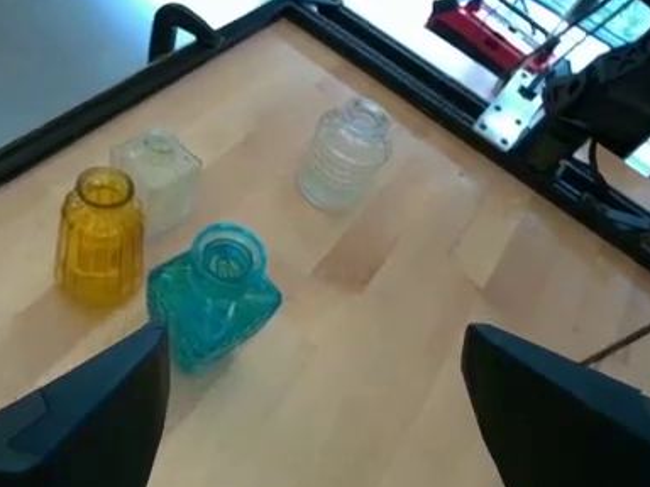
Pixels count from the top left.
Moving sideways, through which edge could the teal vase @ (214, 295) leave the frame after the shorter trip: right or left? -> Left.
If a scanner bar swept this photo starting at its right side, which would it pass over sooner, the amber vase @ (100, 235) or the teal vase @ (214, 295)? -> The teal vase.
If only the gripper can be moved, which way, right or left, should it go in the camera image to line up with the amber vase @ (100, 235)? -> Left.
